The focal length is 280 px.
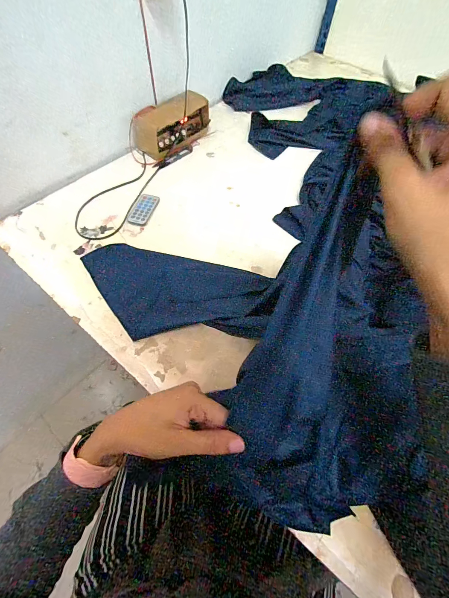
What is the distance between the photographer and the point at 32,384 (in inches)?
39.98

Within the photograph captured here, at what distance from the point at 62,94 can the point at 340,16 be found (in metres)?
0.94

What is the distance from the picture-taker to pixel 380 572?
32.6 cm

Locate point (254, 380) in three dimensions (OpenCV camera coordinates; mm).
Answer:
(44, 121, 424)

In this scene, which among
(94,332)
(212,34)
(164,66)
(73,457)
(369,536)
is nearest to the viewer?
(73,457)

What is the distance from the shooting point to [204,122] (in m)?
0.70

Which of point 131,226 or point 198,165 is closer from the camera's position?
point 131,226

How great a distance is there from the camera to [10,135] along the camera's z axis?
49.9 centimetres

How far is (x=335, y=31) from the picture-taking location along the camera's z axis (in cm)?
94.5

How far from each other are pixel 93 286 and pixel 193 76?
620mm

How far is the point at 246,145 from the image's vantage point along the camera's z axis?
718mm

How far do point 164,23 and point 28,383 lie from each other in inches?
43.83

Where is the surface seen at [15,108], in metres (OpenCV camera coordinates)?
(-0.355, -0.323, 0.483)

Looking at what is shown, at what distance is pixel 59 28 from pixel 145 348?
547 mm

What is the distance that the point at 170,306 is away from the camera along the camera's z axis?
46.7cm

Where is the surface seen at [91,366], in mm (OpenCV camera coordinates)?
(-561, 283, 1202)

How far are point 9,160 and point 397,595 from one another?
2.794ft

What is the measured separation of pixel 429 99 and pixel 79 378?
1.33 meters

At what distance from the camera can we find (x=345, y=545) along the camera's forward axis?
1.106 ft

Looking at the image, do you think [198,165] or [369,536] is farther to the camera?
[198,165]

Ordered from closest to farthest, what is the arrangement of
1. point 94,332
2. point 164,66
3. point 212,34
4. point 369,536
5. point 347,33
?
point 369,536
point 94,332
point 164,66
point 212,34
point 347,33

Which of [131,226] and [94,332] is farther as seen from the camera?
[131,226]

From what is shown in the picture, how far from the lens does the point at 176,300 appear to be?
46.8 cm
